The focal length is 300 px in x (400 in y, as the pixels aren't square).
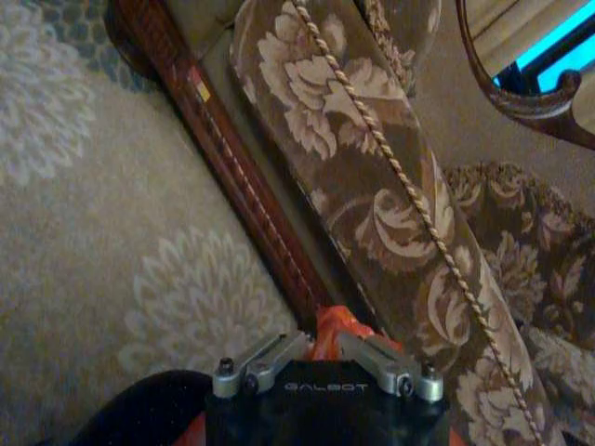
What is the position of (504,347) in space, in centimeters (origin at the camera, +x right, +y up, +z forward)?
(40.2, -18.1, 59.4)

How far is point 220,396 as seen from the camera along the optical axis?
0.123 meters

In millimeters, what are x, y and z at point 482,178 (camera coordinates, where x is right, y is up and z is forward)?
(666, 129, 1102)

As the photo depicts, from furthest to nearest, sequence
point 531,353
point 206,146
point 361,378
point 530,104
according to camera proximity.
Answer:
point 530,104 → point 531,353 → point 206,146 → point 361,378

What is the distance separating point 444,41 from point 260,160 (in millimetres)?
974

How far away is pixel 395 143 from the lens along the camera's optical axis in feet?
1.714

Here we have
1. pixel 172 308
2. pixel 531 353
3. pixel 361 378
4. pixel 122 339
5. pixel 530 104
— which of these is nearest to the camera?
pixel 361 378

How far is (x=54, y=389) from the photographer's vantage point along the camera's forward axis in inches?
15.80

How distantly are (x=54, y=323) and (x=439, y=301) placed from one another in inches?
24.63

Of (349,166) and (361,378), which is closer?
(361,378)

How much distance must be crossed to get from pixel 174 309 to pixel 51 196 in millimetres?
241

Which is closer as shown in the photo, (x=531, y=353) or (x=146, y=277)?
(x=146, y=277)

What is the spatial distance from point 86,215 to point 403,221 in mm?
547

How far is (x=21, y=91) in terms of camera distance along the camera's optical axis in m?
0.496

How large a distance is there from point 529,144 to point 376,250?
1142 millimetres

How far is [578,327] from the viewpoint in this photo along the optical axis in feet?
3.831

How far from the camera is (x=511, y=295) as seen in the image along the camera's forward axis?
3.712 feet

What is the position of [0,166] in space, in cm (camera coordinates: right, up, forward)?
(-43.7, 6.4, 43.9)

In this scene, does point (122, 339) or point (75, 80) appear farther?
point (75, 80)

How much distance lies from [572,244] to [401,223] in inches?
39.40

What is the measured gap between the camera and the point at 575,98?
4.173ft

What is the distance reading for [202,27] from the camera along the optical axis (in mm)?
597

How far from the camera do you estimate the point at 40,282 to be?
42.9 centimetres
